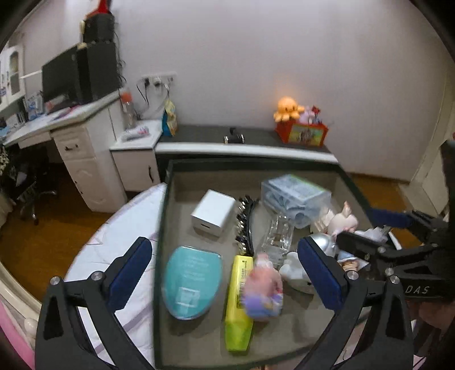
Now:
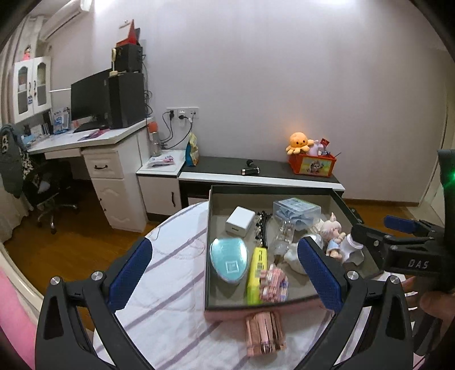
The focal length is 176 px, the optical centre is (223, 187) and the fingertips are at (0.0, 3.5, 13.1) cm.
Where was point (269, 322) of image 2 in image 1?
out of view
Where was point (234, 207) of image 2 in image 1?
[205, 190]
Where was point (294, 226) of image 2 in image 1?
[293, 222]
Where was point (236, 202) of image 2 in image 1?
[210, 181]
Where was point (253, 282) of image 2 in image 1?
[233, 315]
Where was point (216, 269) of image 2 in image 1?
[166, 302]
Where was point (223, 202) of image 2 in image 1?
[190, 183]
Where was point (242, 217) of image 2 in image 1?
[216, 206]
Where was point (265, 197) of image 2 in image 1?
[251, 174]
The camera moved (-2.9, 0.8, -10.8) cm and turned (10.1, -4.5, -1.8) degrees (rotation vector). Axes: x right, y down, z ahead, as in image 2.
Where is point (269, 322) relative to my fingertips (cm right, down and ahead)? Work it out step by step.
In image 1: out of view, so can't triangulate
Depth by eye ≈ 14.9 cm
Right of the camera ≈ 5.2 cm
Down from the camera ≈ 15.2 cm
Offset = (right, down, depth) - fingertips = (5.2, 15.2, 14.9) - (0.0, 3.5, 13.1) = (5.2, 11.7, 1.8) cm
Would closing now pinch that exact spot? no
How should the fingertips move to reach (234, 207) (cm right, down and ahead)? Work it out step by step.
In image 1: (205, 190)
Lens distortion: small
Without the rotation = (205, 190) rotated by (-10.1, 4.5, 1.8) degrees = (218, 221)
Parallax in x = 218 - 234 = -16 px
Pixels from centre = 218 - 223 = -5 px
Depth = (focal length × move right - pixels from centre × move ahead) / parallax = (176 × (-2.9) - (-5) × (-10.8)) / (-16) = (-510.4 - 54) / (-16) = -564.4 / (-16) = 35.3 cm
Right of the camera = (x - centre x) × depth / focal length = (234 - 223) × 35.3 / 176 = 2.2 cm
Down from the camera = (y - centre y) × depth / focal length = (207 - 187) × 35.3 / 176 = 4.0 cm
Offset = (right, down, depth) - fingertips = (2.2, 4.0, 35.3) - (0.0, 3.5, 13.1) = (2.2, 0.5, 22.2) cm
Would closing now pinch that exact spot? no
